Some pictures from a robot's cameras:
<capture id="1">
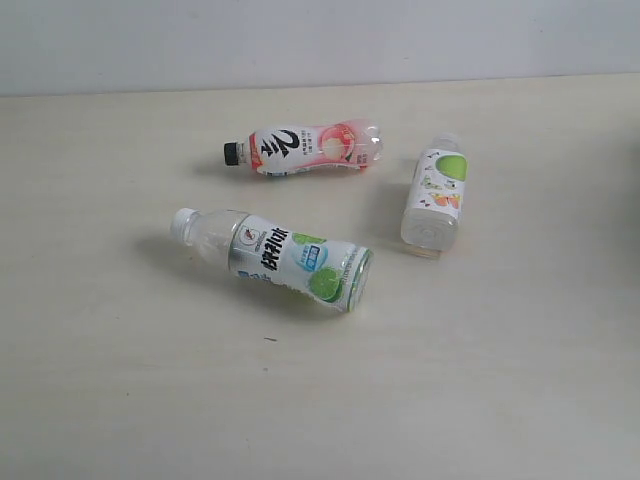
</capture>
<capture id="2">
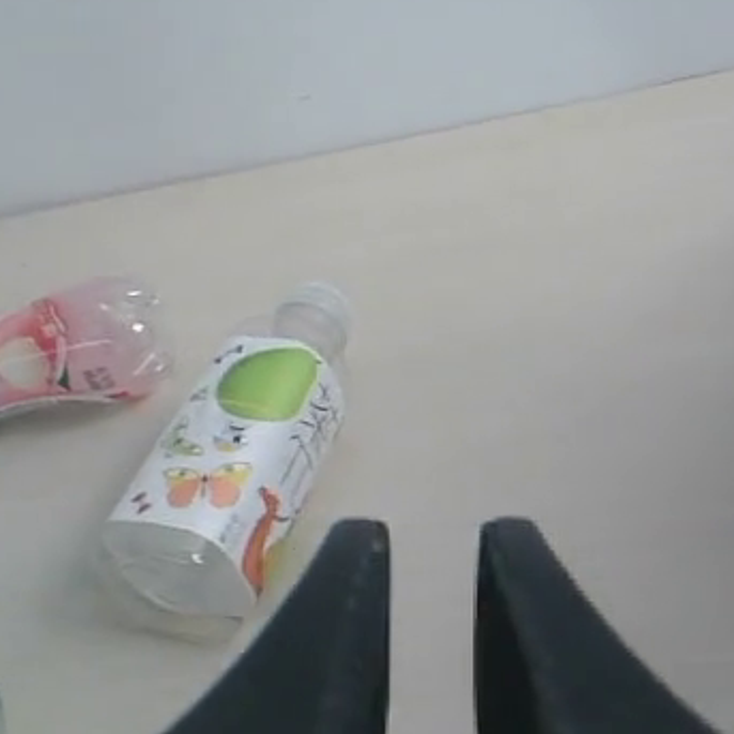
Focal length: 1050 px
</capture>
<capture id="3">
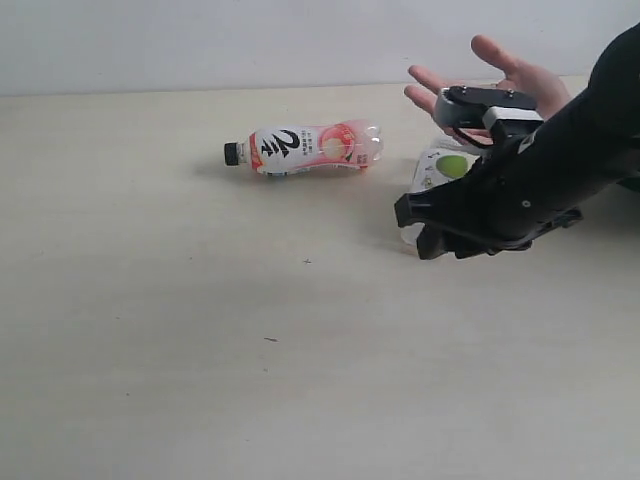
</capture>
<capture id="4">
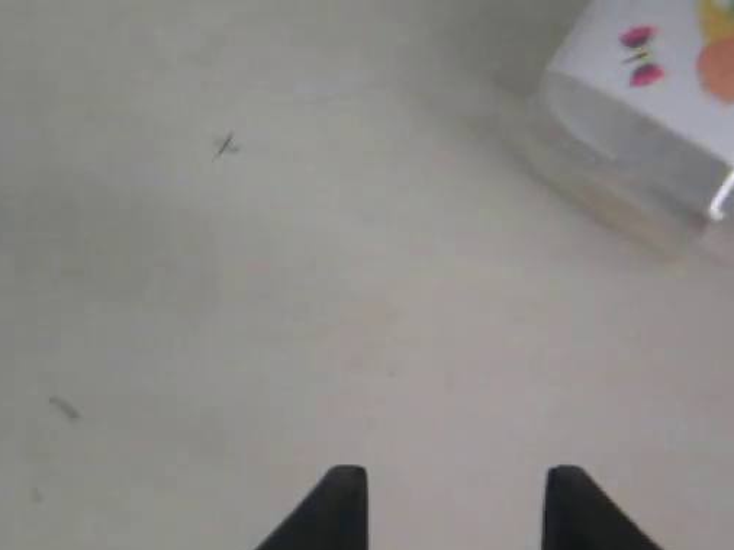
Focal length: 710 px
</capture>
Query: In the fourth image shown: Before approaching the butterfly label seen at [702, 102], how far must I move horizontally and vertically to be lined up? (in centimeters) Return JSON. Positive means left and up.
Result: {"left_cm": -5, "up_cm": 6}
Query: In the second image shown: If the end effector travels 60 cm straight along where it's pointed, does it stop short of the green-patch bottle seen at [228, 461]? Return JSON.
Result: {"answer": false}
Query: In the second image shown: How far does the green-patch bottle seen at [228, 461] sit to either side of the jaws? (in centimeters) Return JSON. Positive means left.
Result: {"left_cm": 8}
